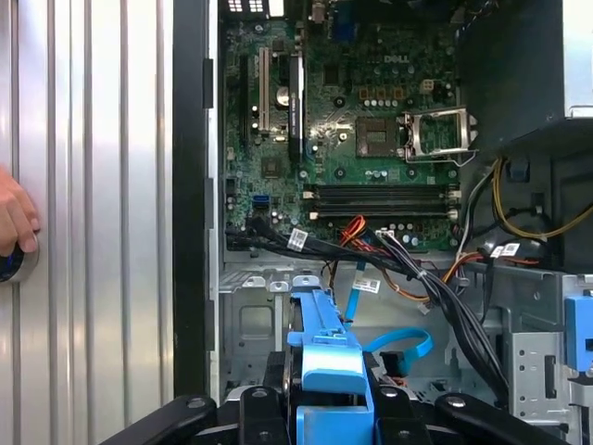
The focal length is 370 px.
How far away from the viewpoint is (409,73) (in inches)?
15.34

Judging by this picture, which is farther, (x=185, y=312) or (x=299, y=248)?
(x=299, y=248)

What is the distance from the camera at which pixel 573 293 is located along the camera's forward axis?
24.1 cm

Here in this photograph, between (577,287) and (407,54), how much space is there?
27.9 centimetres

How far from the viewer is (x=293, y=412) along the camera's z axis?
0.345ft

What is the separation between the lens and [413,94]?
389mm

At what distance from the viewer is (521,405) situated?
0.792ft

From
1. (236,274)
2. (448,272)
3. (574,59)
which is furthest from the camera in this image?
(448,272)

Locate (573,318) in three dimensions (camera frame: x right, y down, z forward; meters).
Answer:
(0.180, 0.059, 0.235)

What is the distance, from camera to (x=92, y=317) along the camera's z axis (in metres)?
0.40

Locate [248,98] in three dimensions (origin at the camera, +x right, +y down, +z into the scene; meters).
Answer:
(-0.047, -0.133, 0.383)

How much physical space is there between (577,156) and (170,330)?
458 millimetres

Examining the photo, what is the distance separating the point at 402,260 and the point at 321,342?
0.729ft

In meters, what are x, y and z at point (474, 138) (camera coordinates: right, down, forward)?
(0.179, -0.087, 0.361)

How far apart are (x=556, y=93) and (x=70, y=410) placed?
1.785ft

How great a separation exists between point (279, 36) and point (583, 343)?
376 millimetres

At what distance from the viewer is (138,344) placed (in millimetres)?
404

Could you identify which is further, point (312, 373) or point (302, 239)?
point (302, 239)

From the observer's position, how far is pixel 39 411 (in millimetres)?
401

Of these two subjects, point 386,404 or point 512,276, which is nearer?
point 386,404

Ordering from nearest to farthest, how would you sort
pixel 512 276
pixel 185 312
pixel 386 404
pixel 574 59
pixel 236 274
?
pixel 386 404, pixel 185 312, pixel 574 59, pixel 512 276, pixel 236 274

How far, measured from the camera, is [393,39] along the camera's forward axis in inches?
15.40

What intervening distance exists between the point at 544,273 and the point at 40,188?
0.49 meters
